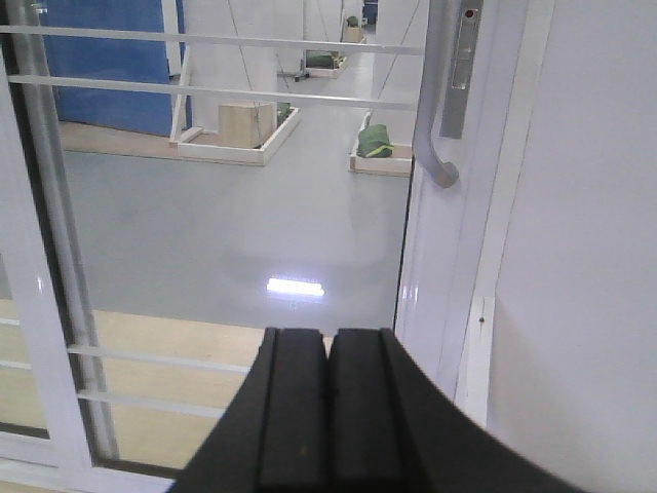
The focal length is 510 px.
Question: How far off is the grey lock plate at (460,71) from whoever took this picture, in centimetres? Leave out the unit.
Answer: 60.5

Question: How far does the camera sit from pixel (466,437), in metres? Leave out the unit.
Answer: 0.075

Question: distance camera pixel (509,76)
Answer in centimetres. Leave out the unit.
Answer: 60.2

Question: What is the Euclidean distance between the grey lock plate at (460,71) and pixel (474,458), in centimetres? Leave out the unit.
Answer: 59.5

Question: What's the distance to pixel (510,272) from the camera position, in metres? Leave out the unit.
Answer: 0.713

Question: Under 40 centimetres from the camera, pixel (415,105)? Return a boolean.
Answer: false

